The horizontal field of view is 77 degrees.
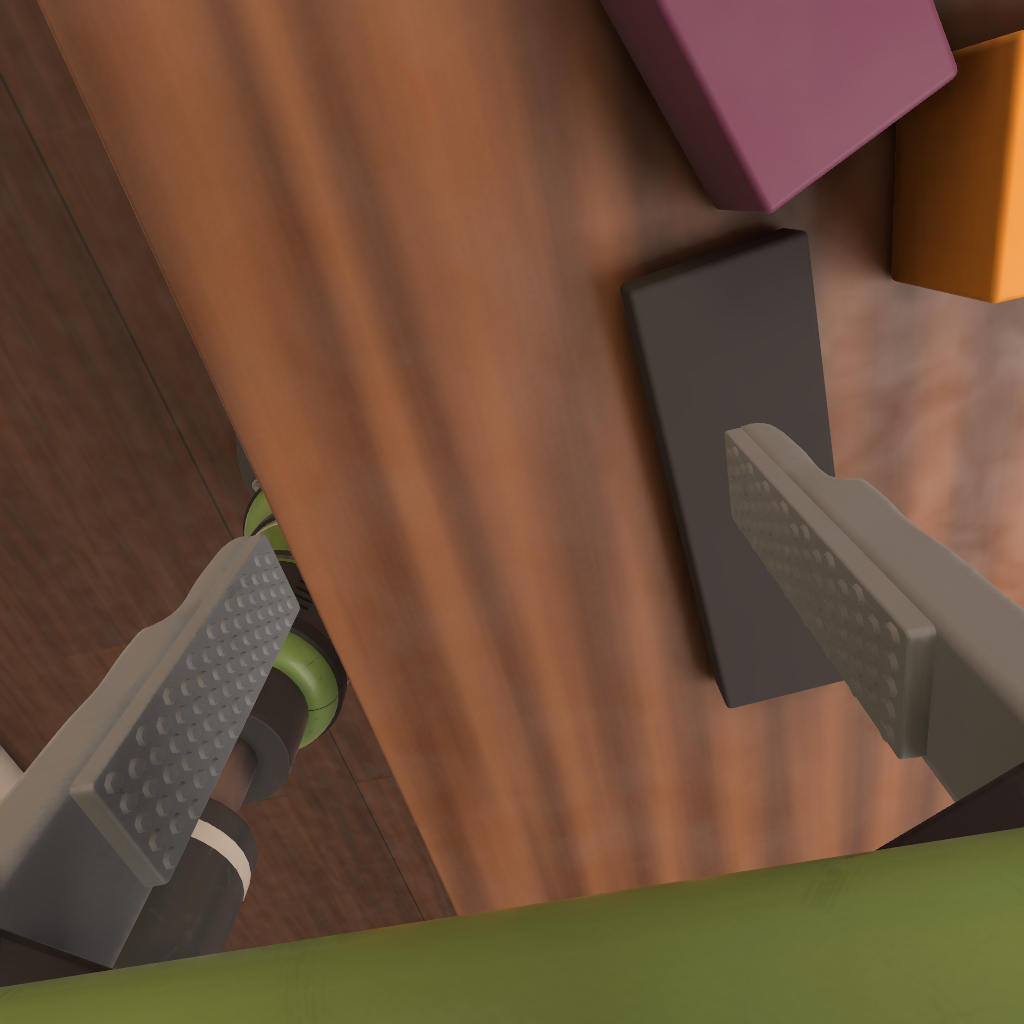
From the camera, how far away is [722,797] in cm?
32.1

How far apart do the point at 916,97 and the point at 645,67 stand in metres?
0.068

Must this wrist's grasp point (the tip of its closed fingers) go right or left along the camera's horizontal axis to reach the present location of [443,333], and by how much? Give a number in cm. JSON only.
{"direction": "left", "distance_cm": 2.0}

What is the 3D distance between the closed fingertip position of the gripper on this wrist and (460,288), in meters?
0.101

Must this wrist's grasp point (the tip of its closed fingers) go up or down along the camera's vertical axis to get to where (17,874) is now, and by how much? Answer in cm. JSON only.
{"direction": "down", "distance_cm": 4.0}

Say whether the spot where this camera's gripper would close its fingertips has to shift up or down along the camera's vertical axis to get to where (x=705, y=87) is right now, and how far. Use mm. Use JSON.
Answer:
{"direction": "up", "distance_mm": 102}

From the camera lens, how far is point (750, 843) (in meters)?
0.337

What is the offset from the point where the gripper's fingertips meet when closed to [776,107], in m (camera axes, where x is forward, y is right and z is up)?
(0.004, 0.065, 0.098)

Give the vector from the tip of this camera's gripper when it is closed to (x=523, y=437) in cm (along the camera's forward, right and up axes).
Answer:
(8.8, 0.7, 3.0)

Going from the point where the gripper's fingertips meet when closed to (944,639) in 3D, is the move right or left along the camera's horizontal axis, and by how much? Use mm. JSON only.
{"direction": "right", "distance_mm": 53}

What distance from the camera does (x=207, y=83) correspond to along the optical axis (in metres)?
0.184

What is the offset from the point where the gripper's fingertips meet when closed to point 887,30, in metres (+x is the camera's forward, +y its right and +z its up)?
(-0.002, 0.088, 0.112)

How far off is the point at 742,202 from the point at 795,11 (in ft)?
0.135

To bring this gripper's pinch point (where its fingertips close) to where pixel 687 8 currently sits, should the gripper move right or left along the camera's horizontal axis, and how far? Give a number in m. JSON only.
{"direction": "right", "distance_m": 0.042}

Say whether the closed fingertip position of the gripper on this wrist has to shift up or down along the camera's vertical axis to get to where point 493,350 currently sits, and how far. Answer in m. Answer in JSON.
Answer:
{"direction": "up", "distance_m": 0.059}

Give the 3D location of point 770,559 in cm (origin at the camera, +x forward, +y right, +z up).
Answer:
(12.2, 5.0, -0.9)

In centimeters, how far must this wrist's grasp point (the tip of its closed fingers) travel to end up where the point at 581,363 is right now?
9.7

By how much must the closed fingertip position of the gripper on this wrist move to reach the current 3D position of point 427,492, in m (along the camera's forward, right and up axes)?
(0.097, -0.029, 0.011)

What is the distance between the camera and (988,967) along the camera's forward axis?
0.035 meters

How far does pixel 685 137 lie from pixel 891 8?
2.10 inches
